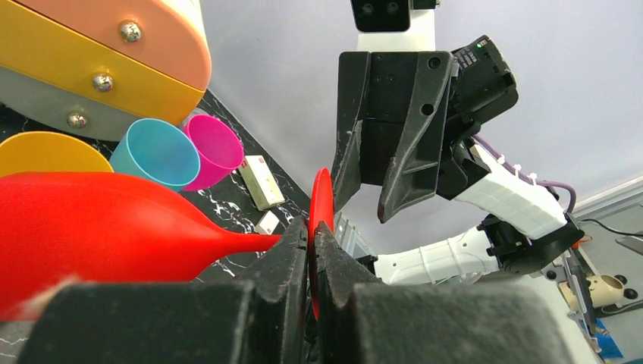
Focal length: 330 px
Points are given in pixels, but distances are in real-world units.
The estimated distance from the point at [593, 122] to the point at [138, 48] is 795 mm.
Looking through the camera, the point at [138, 48] is about 361 mm away.
Depth-wise, the point at [593, 122] exceeds the point at [200, 139] by 188 mm.
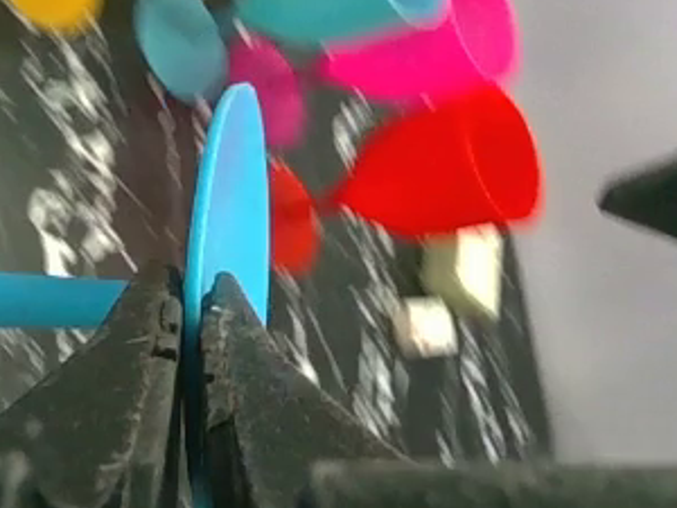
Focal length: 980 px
The estimated distance from the point at [276, 5] to the point at [556, 123] is 488 mm.
Looking through the camera, the point at [556, 123] is about 949 mm away.
Depth-wise, the point at [657, 120] exceeds the point at [276, 5] by 374 mm.
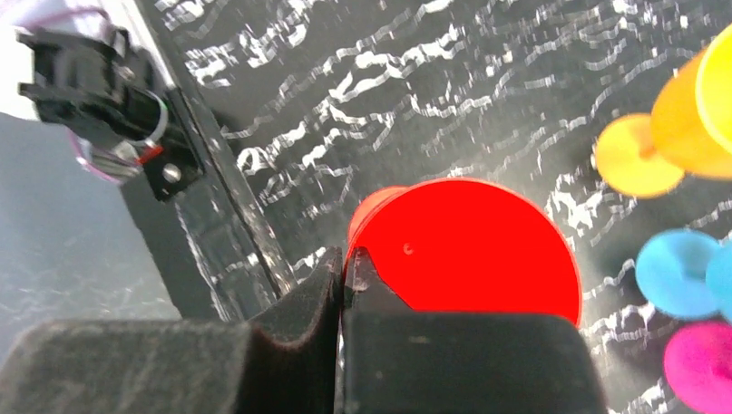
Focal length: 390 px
The estimated distance from the point at [9, 284] to the point at [502, 138] is 643 mm.
Looking through the camera, the point at [137, 132] is about 435 mm away.
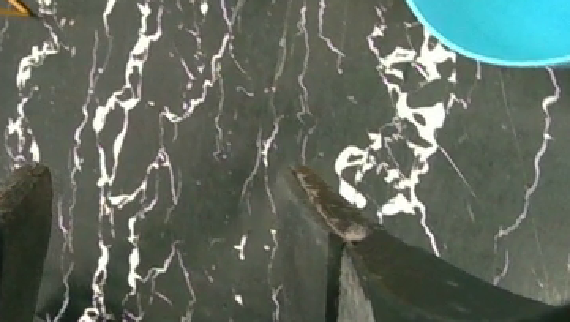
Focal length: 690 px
The estimated distance from the point at [2, 210] to the point at [435, 231] is 309 mm.
Looking through the camera, the point at [79, 82] is about 536 mm away.
